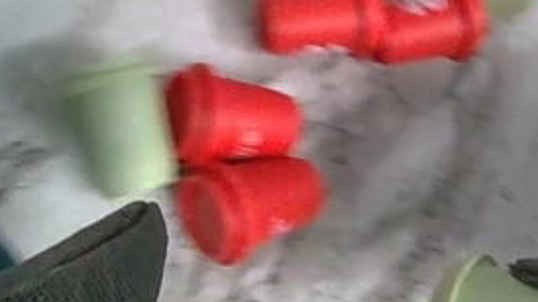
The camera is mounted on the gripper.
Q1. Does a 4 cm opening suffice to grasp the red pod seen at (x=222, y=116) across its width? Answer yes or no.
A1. Yes.

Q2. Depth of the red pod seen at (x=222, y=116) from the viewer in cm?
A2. ~25.4 cm.

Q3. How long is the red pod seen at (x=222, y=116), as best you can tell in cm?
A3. ~4.3 cm.

